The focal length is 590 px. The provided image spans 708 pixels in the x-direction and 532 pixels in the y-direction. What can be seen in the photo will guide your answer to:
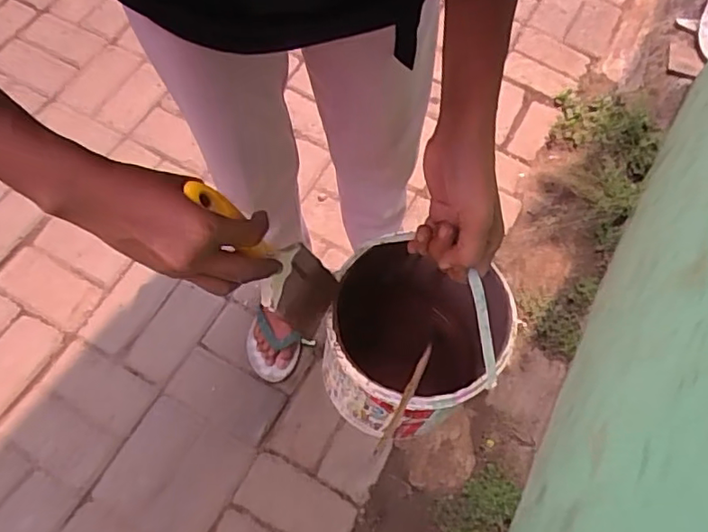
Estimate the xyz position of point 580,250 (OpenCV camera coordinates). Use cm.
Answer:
(49.7, -3.5, 130.3)

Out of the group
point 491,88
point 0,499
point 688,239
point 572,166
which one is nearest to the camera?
point 491,88

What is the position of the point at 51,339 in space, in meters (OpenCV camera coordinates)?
(-0.597, 0.145, 1.173)

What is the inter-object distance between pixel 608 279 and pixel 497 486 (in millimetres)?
490

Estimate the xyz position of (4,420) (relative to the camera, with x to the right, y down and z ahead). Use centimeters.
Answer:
(-64.1, 28.4, 109.0)

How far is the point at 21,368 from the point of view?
1.143m

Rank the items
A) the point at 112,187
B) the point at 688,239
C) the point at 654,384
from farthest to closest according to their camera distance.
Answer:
the point at 688,239 → the point at 654,384 → the point at 112,187

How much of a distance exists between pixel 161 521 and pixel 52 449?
238 millimetres

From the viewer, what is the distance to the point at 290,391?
44.51 inches

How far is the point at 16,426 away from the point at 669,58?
172.8cm

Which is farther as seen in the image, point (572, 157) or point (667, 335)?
point (572, 157)

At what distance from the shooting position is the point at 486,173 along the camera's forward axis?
16.58 inches

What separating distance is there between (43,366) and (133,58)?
845 millimetres

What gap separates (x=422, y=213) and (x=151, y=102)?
730mm

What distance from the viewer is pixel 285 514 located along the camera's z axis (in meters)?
1.044

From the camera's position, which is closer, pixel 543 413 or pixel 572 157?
pixel 543 413

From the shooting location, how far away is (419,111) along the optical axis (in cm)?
80.3

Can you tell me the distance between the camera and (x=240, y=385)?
1.132m

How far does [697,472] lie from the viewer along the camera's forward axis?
52.2 cm

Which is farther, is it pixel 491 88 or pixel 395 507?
pixel 395 507

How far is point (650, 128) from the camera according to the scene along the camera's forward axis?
1.419 meters

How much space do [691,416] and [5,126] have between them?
0.633 metres

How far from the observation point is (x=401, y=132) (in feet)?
2.663
